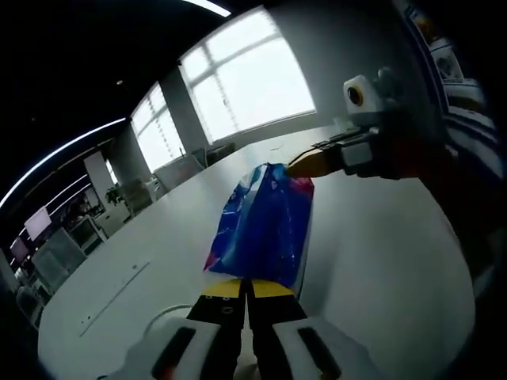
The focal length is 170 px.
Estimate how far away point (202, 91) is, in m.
2.30
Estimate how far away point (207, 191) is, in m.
0.64
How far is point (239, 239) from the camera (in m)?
0.12
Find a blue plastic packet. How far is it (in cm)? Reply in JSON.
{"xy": [257, 245], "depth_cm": 12.2}
